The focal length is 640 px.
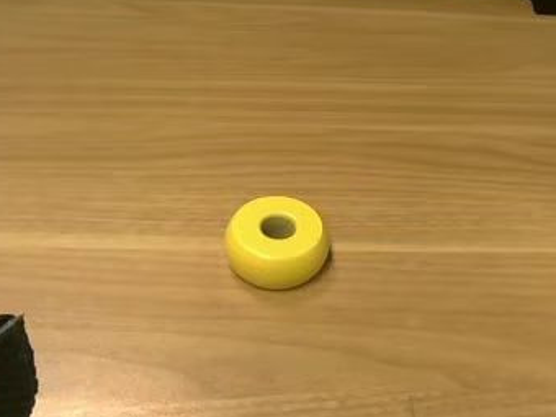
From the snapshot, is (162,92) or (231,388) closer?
(231,388)

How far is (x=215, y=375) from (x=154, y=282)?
0.057 m

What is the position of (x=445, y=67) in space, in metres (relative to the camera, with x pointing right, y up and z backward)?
(0.126, 0.106, -0.466)

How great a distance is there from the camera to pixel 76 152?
1.208 ft

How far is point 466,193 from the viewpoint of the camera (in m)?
0.355

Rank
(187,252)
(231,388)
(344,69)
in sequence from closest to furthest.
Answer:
1. (231,388)
2. (187,252)
3. (344,69)

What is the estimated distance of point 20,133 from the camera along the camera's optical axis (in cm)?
38.0

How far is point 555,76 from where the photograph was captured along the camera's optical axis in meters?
0.466

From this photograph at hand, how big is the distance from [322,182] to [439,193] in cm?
6.5

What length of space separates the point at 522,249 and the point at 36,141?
0.274 meters

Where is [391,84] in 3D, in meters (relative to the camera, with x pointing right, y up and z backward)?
(0.081, 0.088, -0.444)

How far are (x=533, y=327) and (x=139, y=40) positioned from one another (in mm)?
339

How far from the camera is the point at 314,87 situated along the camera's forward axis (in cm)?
43.5

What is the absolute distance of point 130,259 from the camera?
1.013 feet

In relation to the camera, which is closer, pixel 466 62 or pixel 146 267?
pixel 146 267

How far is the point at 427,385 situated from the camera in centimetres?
26.2

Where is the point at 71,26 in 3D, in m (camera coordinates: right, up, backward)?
(-0.156, 0.138, -0.484)

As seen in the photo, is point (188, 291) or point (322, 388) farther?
point (188, 291)

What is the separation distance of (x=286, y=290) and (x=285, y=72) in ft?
0.660

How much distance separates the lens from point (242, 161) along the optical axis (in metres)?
0.368

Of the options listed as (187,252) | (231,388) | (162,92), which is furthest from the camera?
(162,92)

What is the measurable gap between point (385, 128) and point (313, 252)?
0.138m

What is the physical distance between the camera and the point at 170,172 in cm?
35.8
